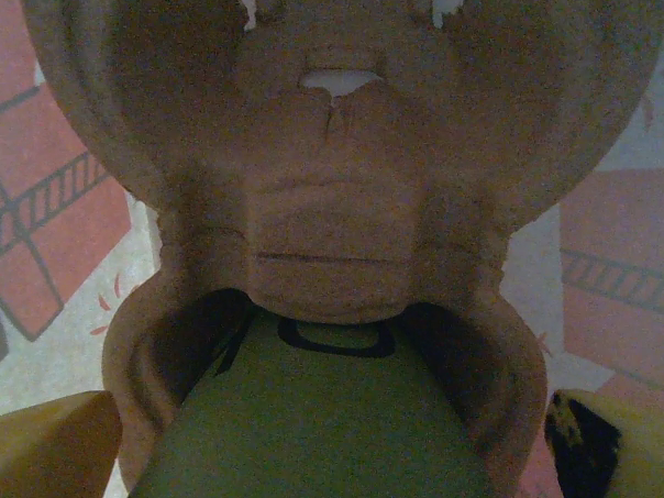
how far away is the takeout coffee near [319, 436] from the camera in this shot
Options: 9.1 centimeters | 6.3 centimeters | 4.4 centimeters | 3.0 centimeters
6.3 centimeters
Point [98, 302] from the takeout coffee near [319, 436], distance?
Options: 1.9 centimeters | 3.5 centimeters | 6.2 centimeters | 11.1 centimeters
11.1 centimeters
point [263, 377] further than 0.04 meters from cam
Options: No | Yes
Yes
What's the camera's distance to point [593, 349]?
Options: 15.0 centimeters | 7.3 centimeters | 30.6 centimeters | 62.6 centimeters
15.0 centimeters
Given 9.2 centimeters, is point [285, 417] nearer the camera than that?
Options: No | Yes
Yes
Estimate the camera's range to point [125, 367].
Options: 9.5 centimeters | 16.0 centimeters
9.5 centimeters
